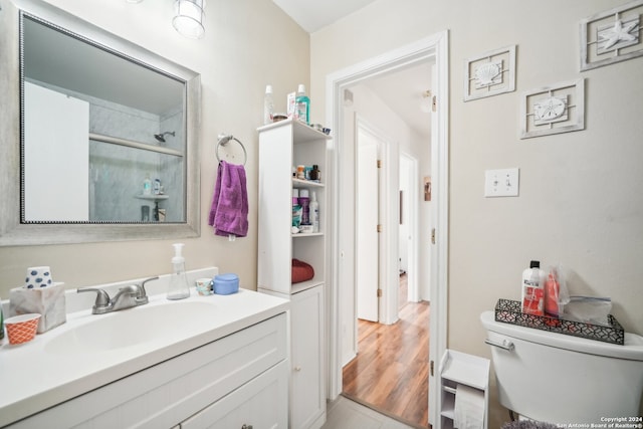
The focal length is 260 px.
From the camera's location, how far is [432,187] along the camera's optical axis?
139 cm

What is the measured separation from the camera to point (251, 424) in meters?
0.85

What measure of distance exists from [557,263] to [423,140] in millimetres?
3445

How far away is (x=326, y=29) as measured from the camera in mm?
1772

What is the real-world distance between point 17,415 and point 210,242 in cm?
81

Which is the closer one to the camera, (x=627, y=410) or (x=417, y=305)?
(x=627, y=410)

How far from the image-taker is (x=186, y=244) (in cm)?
114

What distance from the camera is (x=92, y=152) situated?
0.89 meters

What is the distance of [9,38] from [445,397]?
201 centimetres

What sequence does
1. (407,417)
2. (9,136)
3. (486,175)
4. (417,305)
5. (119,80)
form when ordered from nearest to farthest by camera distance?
(9,136) < (119,80) < (486,175) < (407,417) < (417,305)

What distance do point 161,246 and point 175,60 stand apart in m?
0.79

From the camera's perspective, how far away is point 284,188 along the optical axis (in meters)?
1.29

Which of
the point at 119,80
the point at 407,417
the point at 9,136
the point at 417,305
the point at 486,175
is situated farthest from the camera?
the point at 417,305

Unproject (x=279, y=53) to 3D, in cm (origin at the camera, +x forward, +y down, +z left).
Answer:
(161, -99, 26)

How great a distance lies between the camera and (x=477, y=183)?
1251 mm

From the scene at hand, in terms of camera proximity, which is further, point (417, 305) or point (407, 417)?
point (417, 305)

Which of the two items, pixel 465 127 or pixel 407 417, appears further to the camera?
pixel 407 417

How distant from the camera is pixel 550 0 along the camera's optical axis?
1093 millimetres

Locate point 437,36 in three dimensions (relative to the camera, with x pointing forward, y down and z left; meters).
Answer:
(1.34, -0.91, -0.60)

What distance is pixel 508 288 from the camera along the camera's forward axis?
1.17 m

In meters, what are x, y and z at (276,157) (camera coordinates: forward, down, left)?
(1.33, -0.29, 0.23)

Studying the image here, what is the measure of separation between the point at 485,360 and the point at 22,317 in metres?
1.64

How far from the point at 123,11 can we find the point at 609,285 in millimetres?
2086
